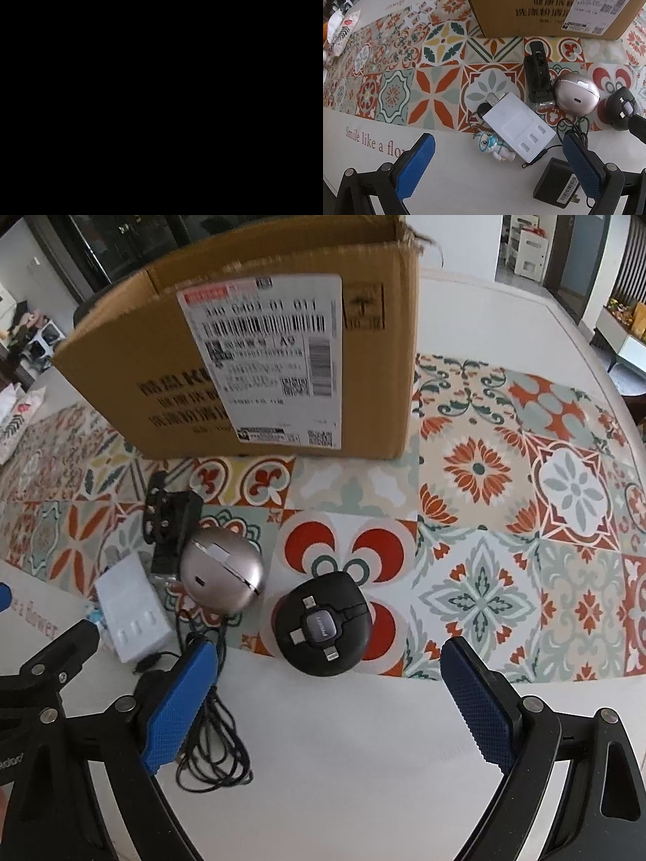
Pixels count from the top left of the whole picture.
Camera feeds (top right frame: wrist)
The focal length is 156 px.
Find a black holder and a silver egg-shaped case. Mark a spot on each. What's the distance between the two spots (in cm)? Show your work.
Black holder: pixel (537, 75), depth ~ 17.5 cm
Silver egg-shaped case: pixel (576, 94), depth ~ 16.0 cm
Gap across the image ~ 4.9 cm
Depth gap = 17.5 - 16.0 = 1.5 cm
Distance = sqrt(gap across the image**2 + depth gap**2) = sqrt(4.9**2 + 1.5**2) = 5.1 cm
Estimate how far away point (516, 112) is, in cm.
17.6
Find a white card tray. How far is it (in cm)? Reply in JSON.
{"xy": [518, 129], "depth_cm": 16.7}
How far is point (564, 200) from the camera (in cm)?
12.6
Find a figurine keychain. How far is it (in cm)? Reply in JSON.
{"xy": [494, 145], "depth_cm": 16.2}
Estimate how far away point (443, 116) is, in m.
0.205
